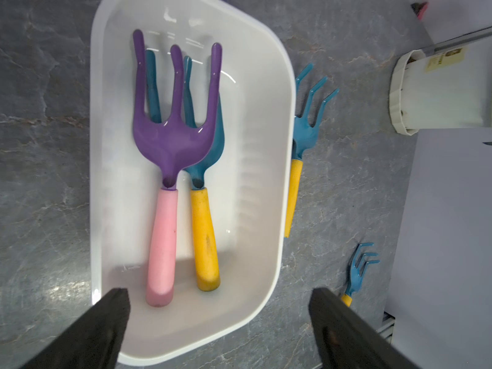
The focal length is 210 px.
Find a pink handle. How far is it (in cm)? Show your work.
Location: (162, 247)
Opposite edges: (158, 306), (166, 189)
Span in pixels = sqrt((166 - 158)^2 + (306 - 189)^2) = 117 px
Real span: about 10.0 cm
Distance from the camera = focal length * real span / span in pixels = 210 * 10.0 / 117 = 17.9 cm
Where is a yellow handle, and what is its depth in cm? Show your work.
Location: (204, 236)
Opposite edges: (198, 190), (209, 290)
Span in pixels = sqrt((209 - 198)^2 + (290 - 190)^2) = 101 px
Real span: about 9.9 cm
Distance from the camera = focal length * real span / span in pixels = 210 * 9.9 / 101 = 20.6 cm
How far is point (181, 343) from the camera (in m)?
0.162
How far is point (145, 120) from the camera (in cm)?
17.4
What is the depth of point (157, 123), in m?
0.184
